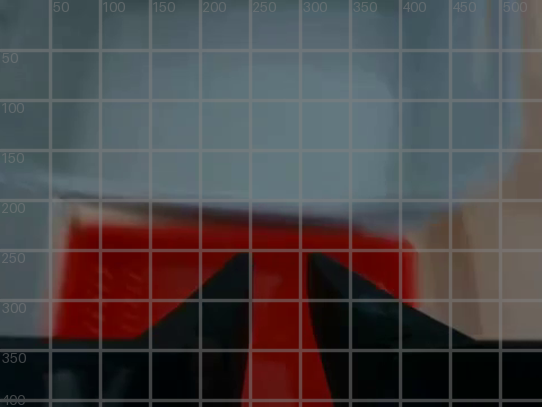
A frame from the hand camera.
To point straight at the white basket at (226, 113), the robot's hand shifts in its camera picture up.
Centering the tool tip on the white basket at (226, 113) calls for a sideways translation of three centimetres to the left.
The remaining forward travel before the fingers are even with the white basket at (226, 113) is seventeen centimetres.
